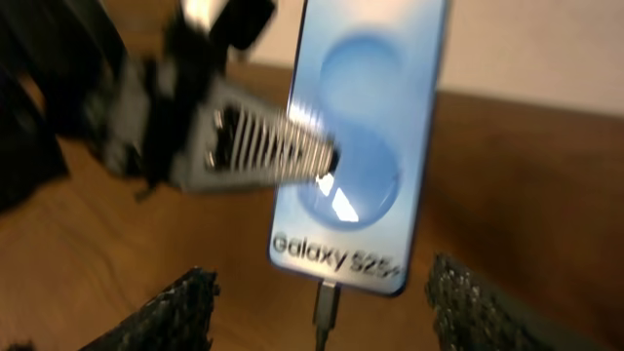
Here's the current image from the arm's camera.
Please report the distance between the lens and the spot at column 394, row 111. 13.8 centimetres.
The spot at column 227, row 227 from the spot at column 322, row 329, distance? 37.9 centimetres.
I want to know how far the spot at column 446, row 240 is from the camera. 39.0 centimetres.
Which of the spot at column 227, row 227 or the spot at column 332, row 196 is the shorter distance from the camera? The spot at column 332, row 196.
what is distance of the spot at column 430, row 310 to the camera 34.6 centimetres.
